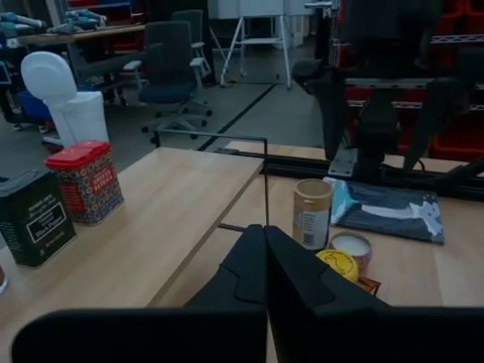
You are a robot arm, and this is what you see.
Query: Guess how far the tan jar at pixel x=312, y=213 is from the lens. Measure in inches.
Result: About 18.8 inches from the camera.
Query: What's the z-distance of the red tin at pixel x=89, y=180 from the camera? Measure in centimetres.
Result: Somewhere near 36.0 centimetres.
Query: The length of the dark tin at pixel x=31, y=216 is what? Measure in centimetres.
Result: Looks like 8.2 centimetres.
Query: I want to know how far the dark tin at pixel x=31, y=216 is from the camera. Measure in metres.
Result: Around 0.302 metres.
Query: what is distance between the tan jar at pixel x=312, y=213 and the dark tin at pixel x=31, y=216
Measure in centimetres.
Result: I get 34.8 centimetres.
